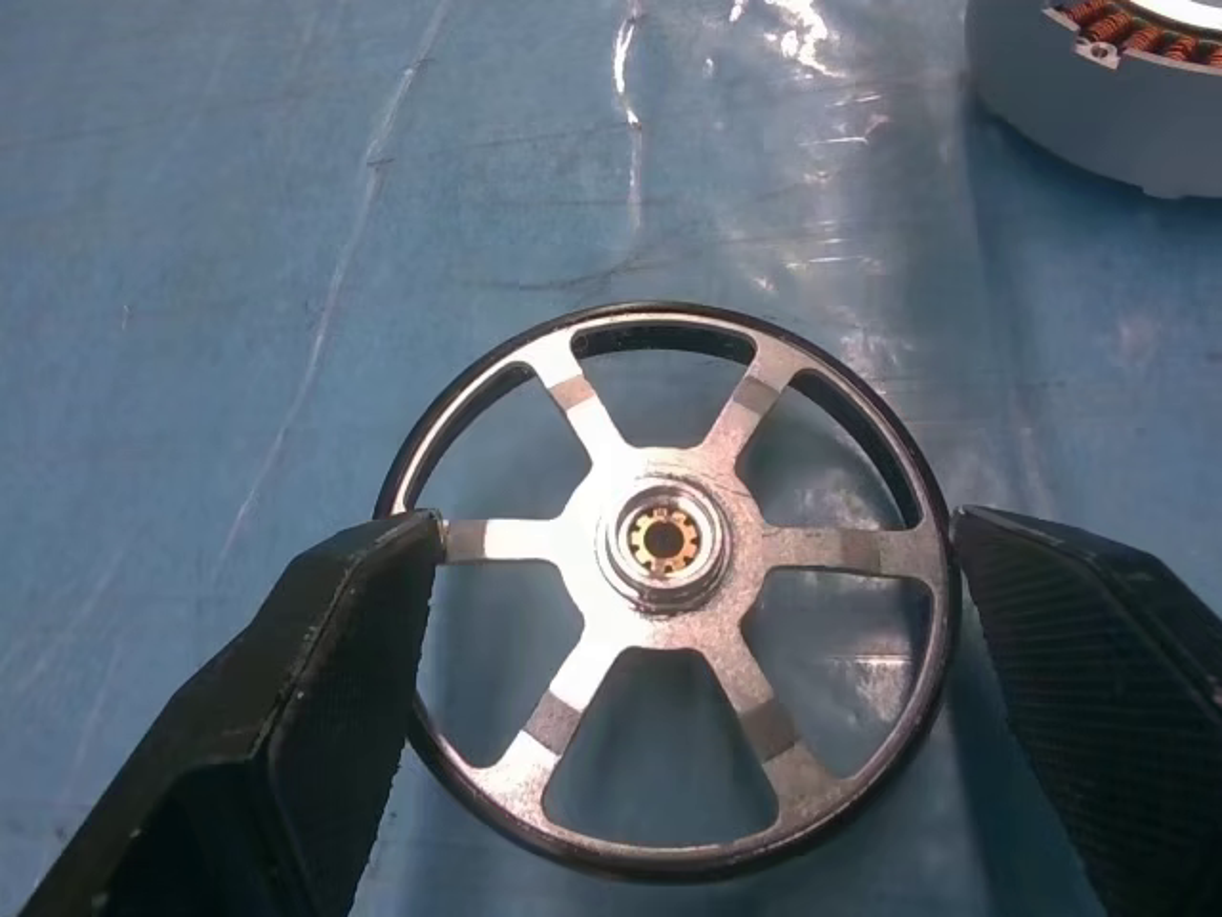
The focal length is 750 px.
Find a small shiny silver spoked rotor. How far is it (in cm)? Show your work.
Position in the image: (663, 549)
Edges: (632, 305), (717, 876)
Apparent span = √((717 − 632)² + (876 − 305)²) = 577 px
Physical span ≈ 7.9 cm
Depth = focal length × physical span ÷ apparent span = 750 × 7.9 ÷ 577 = 10.3 cm
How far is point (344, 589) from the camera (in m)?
0.073
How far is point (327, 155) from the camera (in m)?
0.200
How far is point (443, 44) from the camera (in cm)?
20.5
